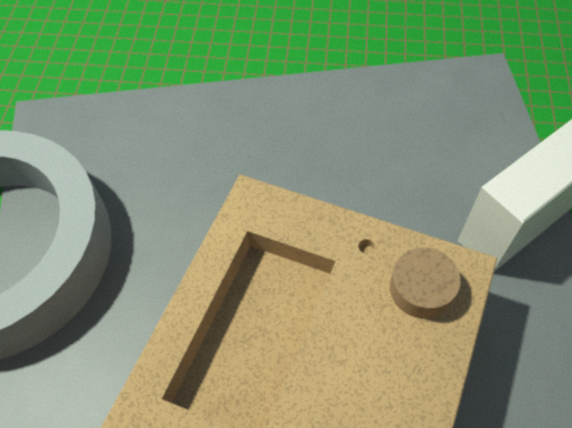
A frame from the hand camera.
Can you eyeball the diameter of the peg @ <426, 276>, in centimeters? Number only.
2.4
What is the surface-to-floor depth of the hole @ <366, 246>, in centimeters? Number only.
0.5
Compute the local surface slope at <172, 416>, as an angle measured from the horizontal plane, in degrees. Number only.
0
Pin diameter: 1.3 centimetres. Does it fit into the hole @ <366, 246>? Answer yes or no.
no
